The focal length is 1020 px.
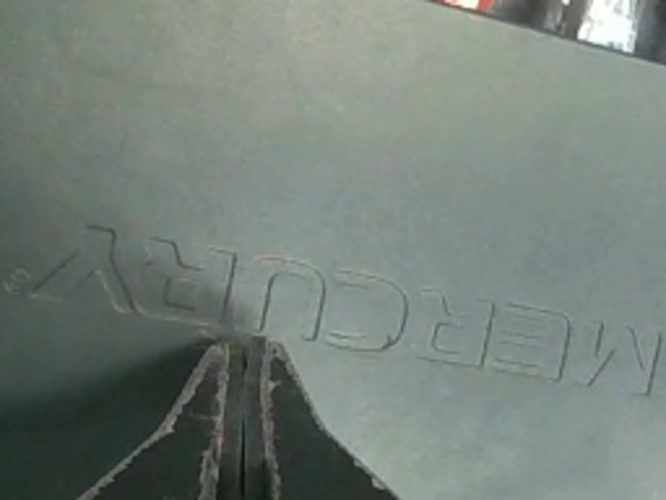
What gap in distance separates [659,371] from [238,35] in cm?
9.2

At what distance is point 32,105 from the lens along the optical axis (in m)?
0.139

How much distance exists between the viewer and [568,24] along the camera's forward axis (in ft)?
0.594

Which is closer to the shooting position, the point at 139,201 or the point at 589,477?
the point at 139,201

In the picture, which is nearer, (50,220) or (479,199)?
(50,220)

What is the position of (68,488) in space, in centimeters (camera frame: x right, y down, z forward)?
(-3.8, 3.4, 14.5)

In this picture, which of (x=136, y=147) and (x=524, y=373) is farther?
(x=524, y=373)

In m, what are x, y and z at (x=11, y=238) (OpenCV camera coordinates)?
(-0.045, -0.002, 0.140)

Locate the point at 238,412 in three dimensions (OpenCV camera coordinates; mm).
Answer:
(-11, 19, 121)

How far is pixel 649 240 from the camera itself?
0.176 m

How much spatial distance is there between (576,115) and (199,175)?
63 mm

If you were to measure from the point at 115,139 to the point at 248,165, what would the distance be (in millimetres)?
20

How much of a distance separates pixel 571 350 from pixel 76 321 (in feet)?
0.268

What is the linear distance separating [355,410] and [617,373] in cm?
4.8

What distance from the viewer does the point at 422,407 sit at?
0.165 meters

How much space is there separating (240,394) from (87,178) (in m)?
0.039

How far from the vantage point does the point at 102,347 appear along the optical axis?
0.477 feet

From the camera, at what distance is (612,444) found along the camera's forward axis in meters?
0.178

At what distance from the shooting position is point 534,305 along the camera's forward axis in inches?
6.69

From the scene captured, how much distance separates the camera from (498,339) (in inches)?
6.62

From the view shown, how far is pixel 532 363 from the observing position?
0.171 meters
